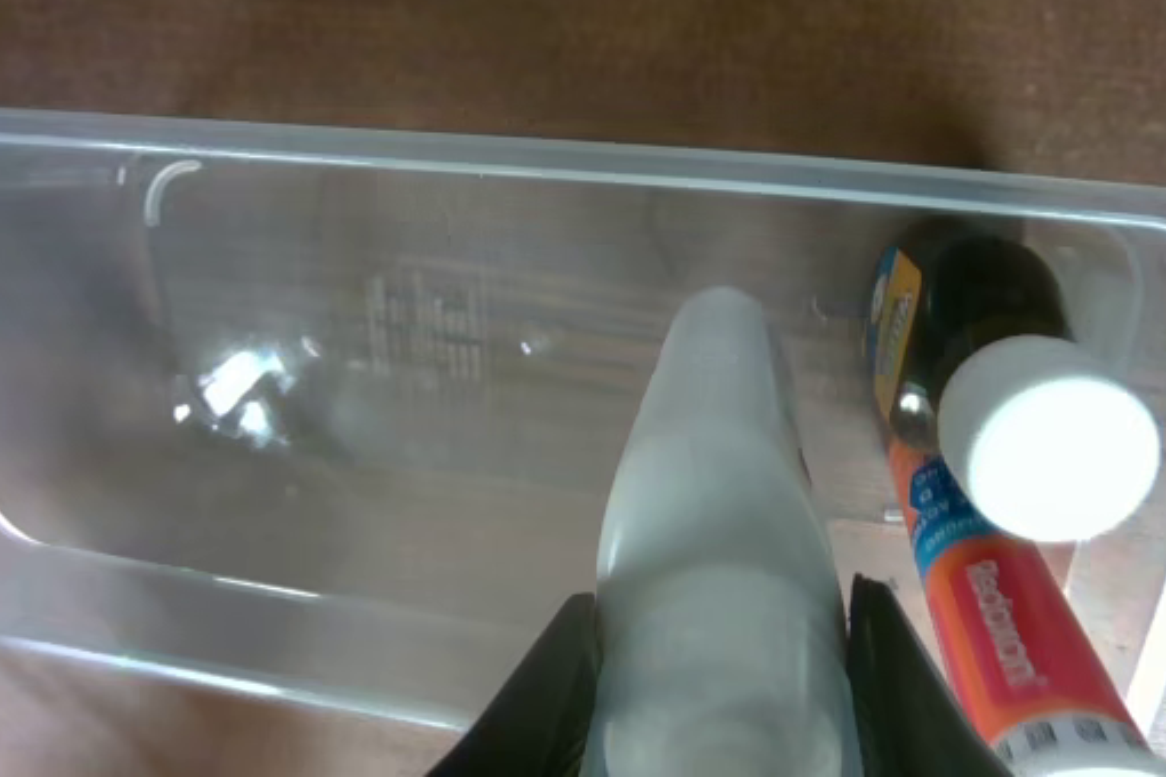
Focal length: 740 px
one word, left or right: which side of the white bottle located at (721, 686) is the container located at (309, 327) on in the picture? Left.
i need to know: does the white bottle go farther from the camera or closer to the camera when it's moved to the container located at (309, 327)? Farther.
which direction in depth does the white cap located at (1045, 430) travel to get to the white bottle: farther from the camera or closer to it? Closer.
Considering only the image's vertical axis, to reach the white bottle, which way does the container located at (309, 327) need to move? Down.
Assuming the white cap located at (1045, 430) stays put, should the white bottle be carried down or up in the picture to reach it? Up.
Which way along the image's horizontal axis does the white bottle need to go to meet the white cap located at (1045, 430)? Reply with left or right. Right.
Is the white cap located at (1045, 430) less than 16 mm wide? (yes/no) No.
